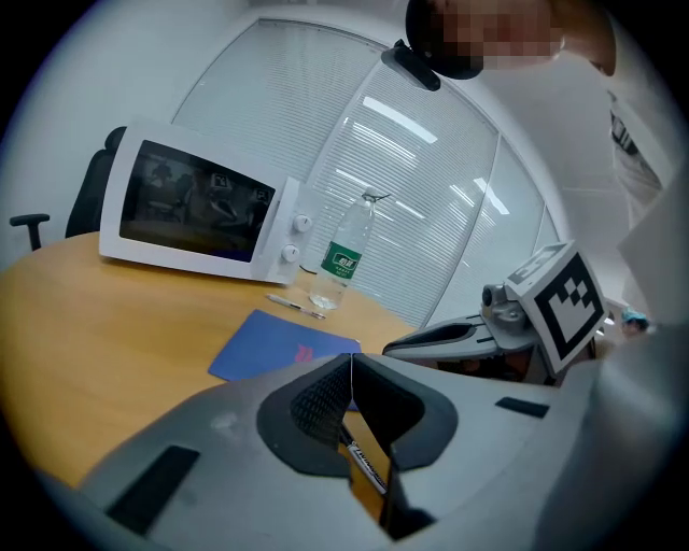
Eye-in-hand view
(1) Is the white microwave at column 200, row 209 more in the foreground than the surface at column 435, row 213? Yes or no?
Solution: yes
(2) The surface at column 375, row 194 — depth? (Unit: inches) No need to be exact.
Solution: about 15 in
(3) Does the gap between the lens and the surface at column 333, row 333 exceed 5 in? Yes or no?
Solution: yes
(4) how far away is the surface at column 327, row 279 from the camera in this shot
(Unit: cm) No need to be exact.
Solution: about 39 cm
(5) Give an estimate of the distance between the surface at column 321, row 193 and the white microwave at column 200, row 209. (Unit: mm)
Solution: about 658 mm
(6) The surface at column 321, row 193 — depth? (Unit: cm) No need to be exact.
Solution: about 78 cm
